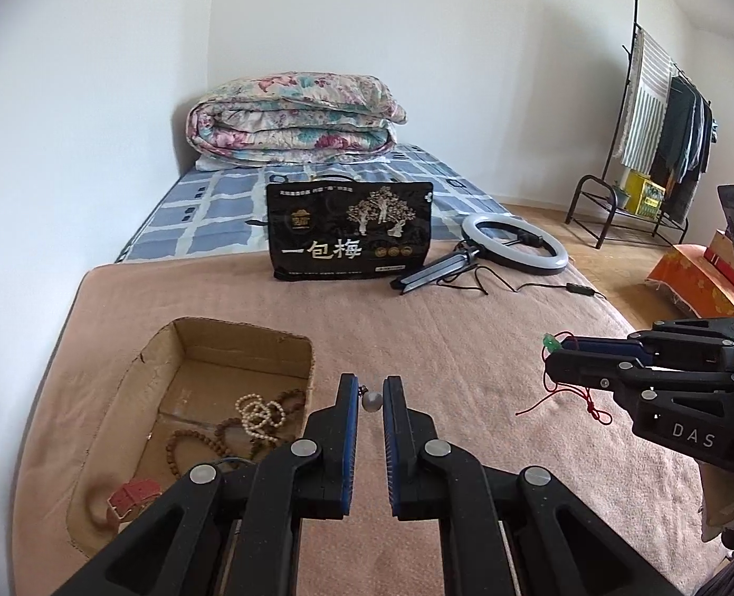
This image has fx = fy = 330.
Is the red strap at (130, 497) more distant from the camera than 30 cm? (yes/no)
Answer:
no
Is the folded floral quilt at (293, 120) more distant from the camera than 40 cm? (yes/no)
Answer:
yes
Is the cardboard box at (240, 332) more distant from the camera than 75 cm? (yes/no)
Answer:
no
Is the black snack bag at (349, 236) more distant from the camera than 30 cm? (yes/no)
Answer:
yes
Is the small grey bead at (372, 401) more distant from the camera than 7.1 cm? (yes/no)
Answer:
yes
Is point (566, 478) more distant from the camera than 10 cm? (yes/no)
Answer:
yes
